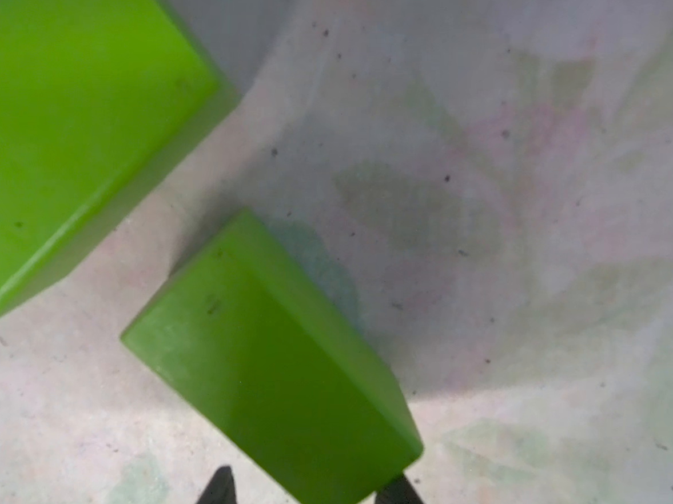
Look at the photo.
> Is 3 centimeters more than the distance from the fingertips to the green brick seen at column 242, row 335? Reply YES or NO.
NO
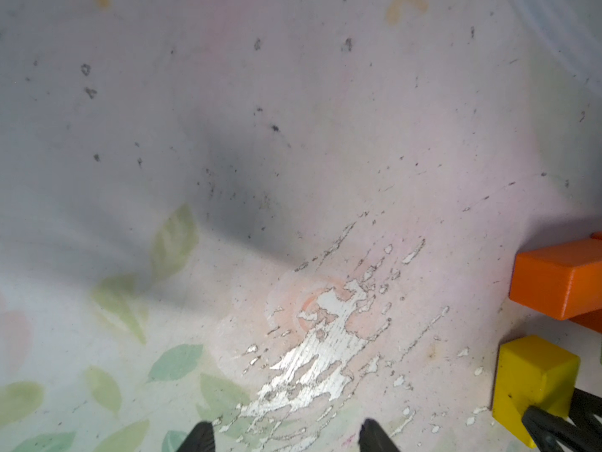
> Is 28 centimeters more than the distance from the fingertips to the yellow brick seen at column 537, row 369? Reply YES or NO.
YES
